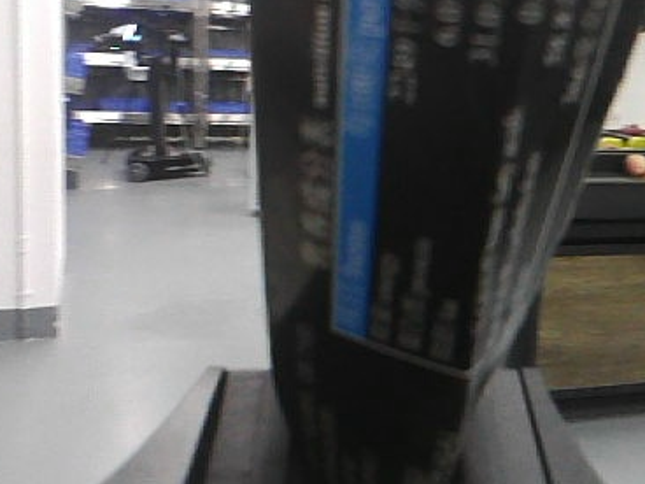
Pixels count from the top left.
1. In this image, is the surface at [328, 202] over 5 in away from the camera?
no
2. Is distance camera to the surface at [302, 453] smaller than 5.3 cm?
no
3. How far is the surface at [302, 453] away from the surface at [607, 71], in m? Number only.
0.052
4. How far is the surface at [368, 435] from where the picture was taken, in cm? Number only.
8.5
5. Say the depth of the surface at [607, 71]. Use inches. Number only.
2.5
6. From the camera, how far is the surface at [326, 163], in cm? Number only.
6.9
